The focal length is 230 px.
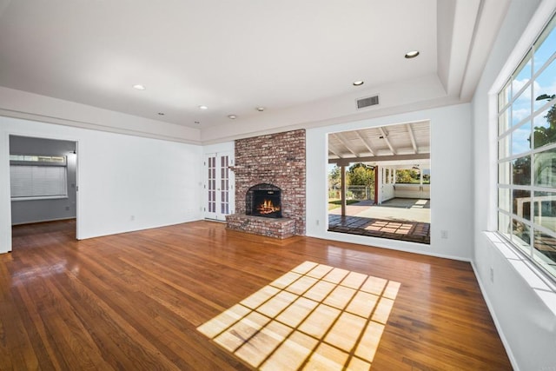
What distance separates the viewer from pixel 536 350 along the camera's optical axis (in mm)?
1186

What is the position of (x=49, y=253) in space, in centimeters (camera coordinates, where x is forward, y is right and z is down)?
(402, -396, 118)

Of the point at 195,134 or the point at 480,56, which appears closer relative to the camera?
the point at 480,56

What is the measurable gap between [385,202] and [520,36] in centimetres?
1285

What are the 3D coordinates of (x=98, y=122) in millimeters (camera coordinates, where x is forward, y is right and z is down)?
(5074, -3927, -1369)

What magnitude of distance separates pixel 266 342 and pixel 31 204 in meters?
8.86

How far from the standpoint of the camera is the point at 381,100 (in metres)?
3.95

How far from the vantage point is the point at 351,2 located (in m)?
2.05

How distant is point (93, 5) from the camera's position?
208 cm

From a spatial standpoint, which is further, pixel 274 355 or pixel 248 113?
pixel 248 113

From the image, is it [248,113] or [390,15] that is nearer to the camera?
[390,15]

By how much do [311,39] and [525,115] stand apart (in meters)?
2.03

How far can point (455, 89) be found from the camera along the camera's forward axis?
3242mm

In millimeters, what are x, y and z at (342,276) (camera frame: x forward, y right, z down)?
(2980, 832, 1173)

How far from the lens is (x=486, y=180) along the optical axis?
8.18 ft

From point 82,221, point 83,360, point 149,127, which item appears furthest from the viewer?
point 149,127

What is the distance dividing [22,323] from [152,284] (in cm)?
104

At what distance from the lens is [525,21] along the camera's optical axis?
1.37m

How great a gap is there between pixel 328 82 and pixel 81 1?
306cm

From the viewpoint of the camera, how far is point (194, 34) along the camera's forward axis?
251cm

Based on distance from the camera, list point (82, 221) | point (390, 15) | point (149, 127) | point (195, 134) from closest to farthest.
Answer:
point (390, 15) < point (82, 221) < point (149, 127) < point (195, 134)

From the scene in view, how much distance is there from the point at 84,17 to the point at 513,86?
3.86 metres

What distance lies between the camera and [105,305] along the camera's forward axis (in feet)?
7.49
